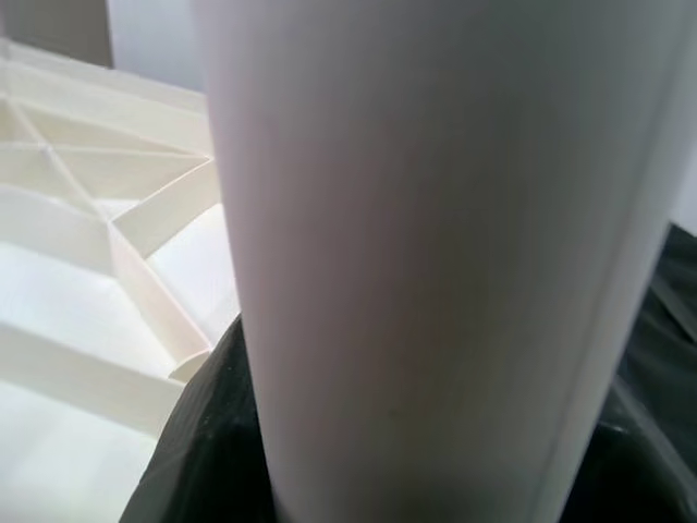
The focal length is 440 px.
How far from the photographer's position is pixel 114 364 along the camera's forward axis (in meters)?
0.157

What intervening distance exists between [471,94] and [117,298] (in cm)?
18.8

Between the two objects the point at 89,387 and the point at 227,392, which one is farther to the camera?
the point at 89,387

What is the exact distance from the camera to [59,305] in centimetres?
17.9

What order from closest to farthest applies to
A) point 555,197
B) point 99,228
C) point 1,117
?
point 555,197
point 99,228
point 1,117

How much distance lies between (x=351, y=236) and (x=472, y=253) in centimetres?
1.2

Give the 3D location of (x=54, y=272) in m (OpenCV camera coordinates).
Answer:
(-0.131, 0.008, 0.195)

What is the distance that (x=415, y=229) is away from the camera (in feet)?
0.145

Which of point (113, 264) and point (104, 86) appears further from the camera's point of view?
point (104, 86)

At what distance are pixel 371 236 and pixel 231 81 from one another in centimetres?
2.2

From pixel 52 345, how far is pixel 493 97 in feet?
0.575

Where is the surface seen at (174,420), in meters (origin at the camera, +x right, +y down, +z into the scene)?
(-0.025, 0.024, 0.063)

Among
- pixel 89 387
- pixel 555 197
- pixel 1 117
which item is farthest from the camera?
pixel 1 117

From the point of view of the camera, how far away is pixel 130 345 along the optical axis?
0.168m

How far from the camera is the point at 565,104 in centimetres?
4.0

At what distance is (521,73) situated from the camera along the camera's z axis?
0.127 ft

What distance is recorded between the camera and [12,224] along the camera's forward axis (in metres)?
0.204

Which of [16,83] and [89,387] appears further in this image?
[16,83]

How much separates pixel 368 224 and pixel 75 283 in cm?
19.1

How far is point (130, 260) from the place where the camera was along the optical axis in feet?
0.631

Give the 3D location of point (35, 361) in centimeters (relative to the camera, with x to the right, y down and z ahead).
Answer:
(-10.6, 3.6, 14.8)

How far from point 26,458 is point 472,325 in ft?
0.447

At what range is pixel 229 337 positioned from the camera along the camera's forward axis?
0.073 m
